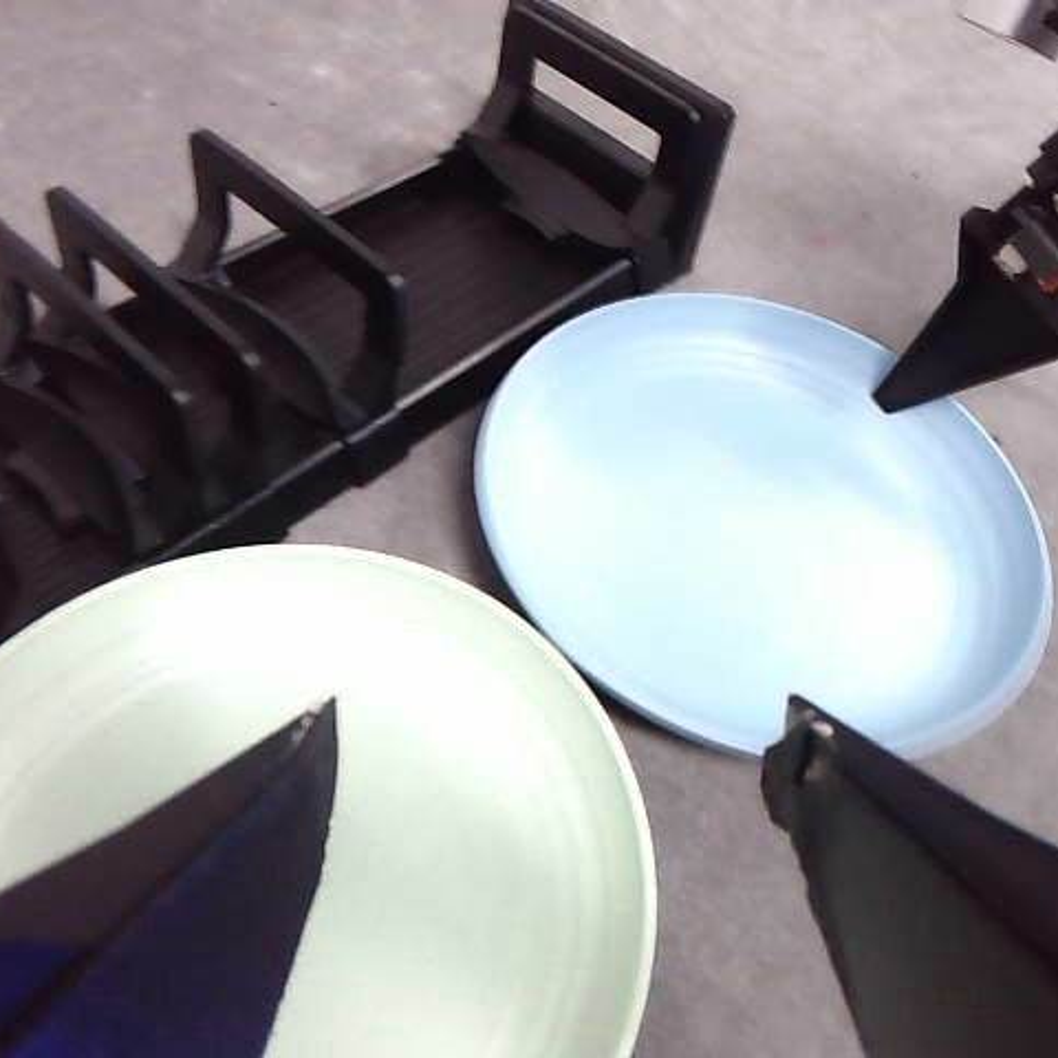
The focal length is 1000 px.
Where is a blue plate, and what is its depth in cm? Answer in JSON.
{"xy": [732, 538], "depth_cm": 36.7}
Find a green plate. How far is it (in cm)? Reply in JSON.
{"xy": [483, 920], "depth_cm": 27.6}
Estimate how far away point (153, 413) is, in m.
0.299
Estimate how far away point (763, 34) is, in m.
0.600
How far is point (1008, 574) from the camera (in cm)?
35.6
